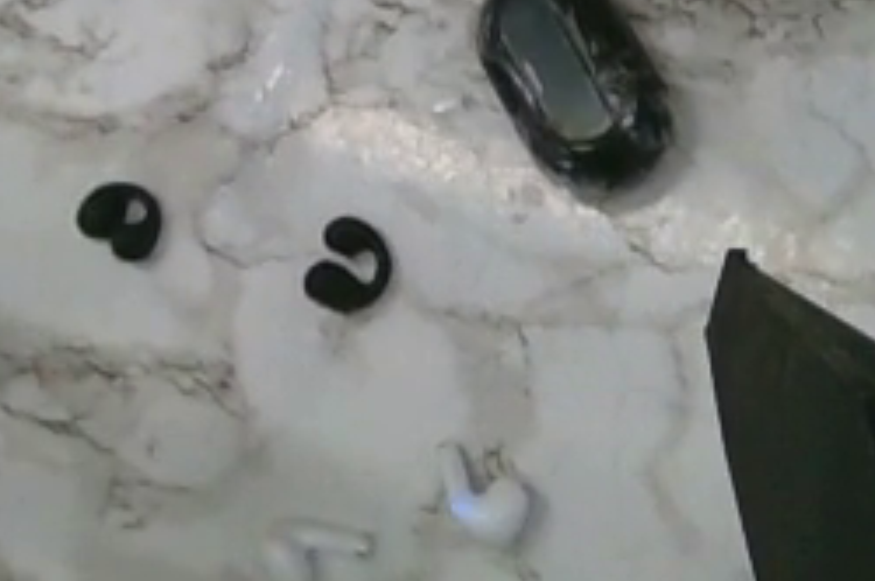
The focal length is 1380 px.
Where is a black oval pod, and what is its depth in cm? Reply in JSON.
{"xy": [572, 75], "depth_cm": 35.4}
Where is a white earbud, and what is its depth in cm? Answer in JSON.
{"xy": [495, 512], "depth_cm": 34.8}
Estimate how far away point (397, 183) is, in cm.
39.6
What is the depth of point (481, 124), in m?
0.39
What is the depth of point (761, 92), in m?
0.36
